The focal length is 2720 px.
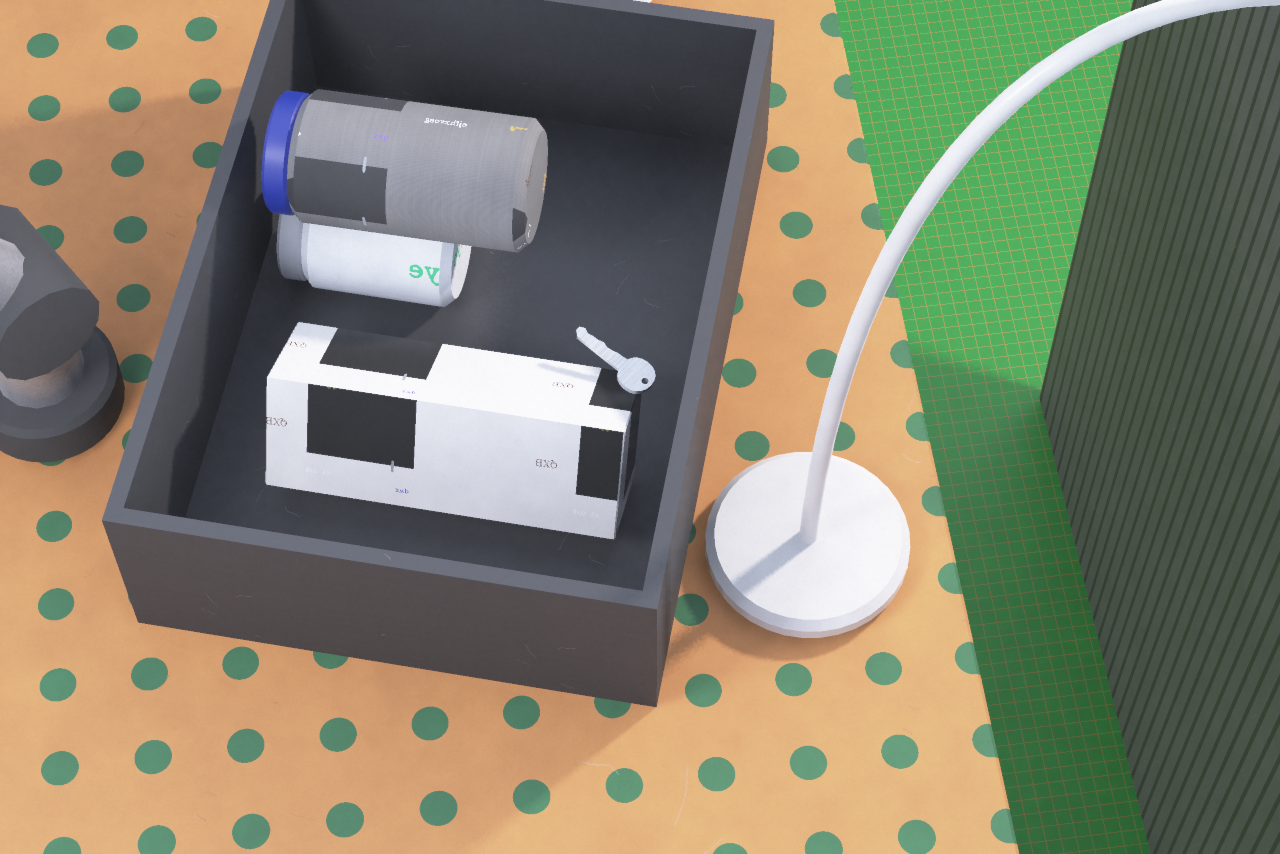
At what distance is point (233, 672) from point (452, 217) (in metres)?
0.285

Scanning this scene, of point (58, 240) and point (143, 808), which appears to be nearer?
point (143, 808)

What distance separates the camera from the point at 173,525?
4.734 feet

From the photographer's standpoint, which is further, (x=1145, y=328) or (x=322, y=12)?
(x=1145, y=328)

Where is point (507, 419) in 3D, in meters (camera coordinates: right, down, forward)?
(-0.073, -0.004, 1.507)

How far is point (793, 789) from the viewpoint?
149.4 centimetres

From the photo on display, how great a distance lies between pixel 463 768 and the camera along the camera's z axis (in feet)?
4.923

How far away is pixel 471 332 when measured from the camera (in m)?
1.645

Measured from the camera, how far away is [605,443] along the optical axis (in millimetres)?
1505

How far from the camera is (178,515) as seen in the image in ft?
5.130

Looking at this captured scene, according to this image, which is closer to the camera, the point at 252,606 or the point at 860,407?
the point at 252,606

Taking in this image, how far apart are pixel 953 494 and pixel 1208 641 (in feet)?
1.671

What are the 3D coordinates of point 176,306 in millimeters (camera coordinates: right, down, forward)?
(-258, -67, 1515)

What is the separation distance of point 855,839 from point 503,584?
0.795 feet

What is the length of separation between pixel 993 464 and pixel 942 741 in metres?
1.192

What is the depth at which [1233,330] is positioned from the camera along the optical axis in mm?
2017

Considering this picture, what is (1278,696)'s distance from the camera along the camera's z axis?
2009 mm
